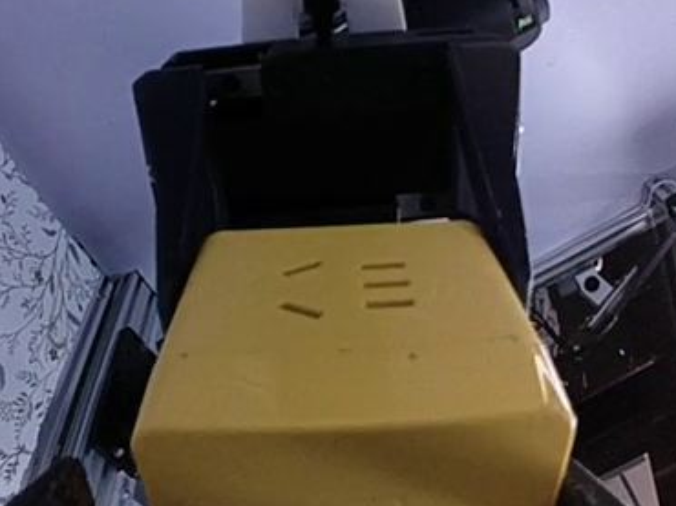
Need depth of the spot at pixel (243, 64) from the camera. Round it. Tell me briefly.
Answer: I'd say 17 cm.
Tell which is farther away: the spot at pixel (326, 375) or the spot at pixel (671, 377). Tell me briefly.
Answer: Probably the spot at pixel (671, 377).
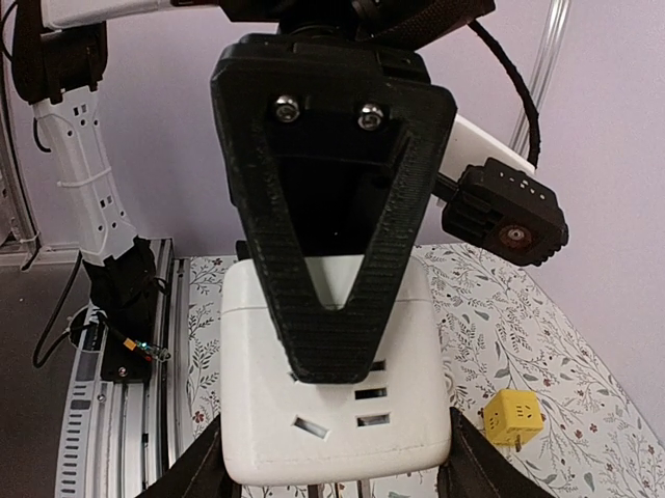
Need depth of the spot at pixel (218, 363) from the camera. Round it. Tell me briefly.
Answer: I'd say 44 cm.
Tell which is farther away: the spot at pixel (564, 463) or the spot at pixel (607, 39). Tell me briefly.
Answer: Probably the spot at pixel (607, 39).
